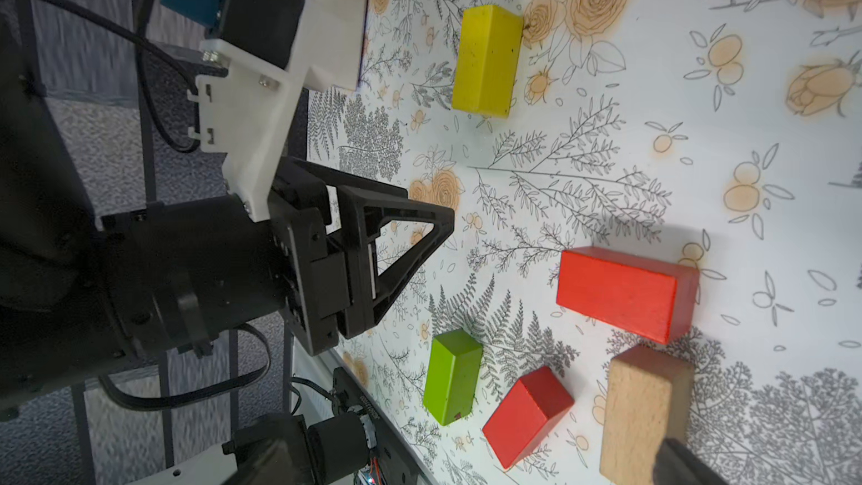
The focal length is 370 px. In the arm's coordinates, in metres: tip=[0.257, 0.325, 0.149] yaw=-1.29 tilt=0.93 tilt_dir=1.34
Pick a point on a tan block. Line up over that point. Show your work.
Tan block: pixel (648, 382)
Going straight down, the gripper lands at: (683, 346)
Gap right in the picture ≈ -0.003 m
Gap up in the picture ≈ -0.012 m
Picture right, in the arm's axes = (cos(yaw), sin(yaw)) = (cos(-1.29), sin(-1.29)) = (0.277, -0.961)
Picture up, in the arm's axes = (-sin(yaw), cos(yaw)) = (0.961, 0.277)
Move = gap right × picture right + gap up × picture up = -0.003 × (0.277, -0.961) + (-0.012) × (0.961, 0.277) = (-0.012, 0.000) m
New position = tip + move = (0.257, 0.325) + (-0.012, 0.000) = (0.245, 0.325) m
Length of the move = √((-0.012)² + 0.000²) = 0.012 m
Lined up before the move (within 0.02 m)? 0.012 < 0.02, so yes
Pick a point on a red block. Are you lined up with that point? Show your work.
Red block: pixel (634, 292)
Going straight down, the gripper lands at: (683, 346)
Gap right in the picture ≈ -0.011 m
Gap up in the picture ≈ 0.027 m
Picture right, in the arm's axes = (cos(yaw), sin(yaw)) = (cos(-1.29), sin(-1.29)) = (0.277, -0.961)
Picture up, in the arm's axes = (-sin(yaw), cos(yaw)) = (0.961, 0.277)
Move = gap right × picture right + gap up × picture up = -0.011 × (0.277, -0.961) + 0.027 × (0.961, 0.277) = (0.023, 0.018) m
New position = tip + move = (0.257, 0.325) + (0.023, 0.018) = (0.280, 0.343) m
Length of the move = √(0.023² + 0.018²) = 0.029 m
Lined up (within 0.02 m)? 0.029 ≥ 0.02, so no
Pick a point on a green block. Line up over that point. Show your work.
Green block: pixel (456, 350)
Going straight down, the gripper lands at: (683, 346)
Gap right in the picture ≈ -0.149 m
Gap up in the picture ≈ -0.035 m
Picture right, in the arm's axes = (cos(yaw), sin(yaw)) = (cos(-1.29), sin(-1.29)) = (0.277, -0.961)
Picture up, in the arm's axes = (-sin(yaw), cos(yaw)) = (0.961, 0.277)
Move = gap right × picture right + gap up × picture up = -0.149 × (0.277, -0.961) + (-0.035) × (0.961, 0.277) = (-0.075, 0.133) m
New position = tip + move = (0.257, 0.325) + (-0.075, 0.133) = (0.182, 0.458) m
Length of the move = √((-0.075)² + 0.133²) = 0.153 m
Lined up before the move (within 0.02 m)? 0.153 ≥ 0.02, so no
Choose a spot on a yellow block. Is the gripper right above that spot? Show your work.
Yellow block: pixel (489, 46)
Going straight down, the gripper lands at: (683, 346)
Gap right in the picture ≈ -0.108 m
Gap up in the picture ≈ 0.160 m
Picture right, in the arm's axes = (cos(yaw), sin(yaw)) = (cos(-1.29), sin(-1.29)) = (0.277, -0.961)
Picture up, in the arm's axes = (-sin(yaw), cos(yaw)) = (0.961, 0.277)
Move = gap right × picture right + gap up × picture up = -0.108 × (0.277, -0.961) + 0.160 × (0.961, 0.277) = (0.124, 0.148) m
New position = tip + move = (0.257, 0.325) + (0.124, 0.148) = (0.381, 0.473) m
Length of the move = √(0.124² + 0.148²) = 0.193 m
Lined up (within 0.02 m)? 0.193 ≥ 0.02, so no
